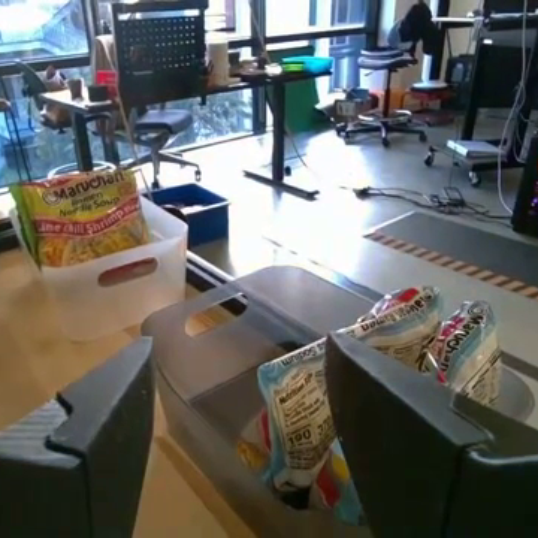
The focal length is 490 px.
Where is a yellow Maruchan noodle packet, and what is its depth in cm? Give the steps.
Location: (78, 208)
Opposite edges: (23, 230), (140, 202)
Apparent size = √((140 − 23)² + (230 − 202)²) = 120 px
True size ≈ 12.7 cm
Depth = focal length × true size ÷ apparent size = 490 × 12.7 ÷ 120 = 51.9 cm
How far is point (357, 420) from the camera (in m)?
0.09
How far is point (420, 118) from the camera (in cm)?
476.5
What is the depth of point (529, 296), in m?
2.01
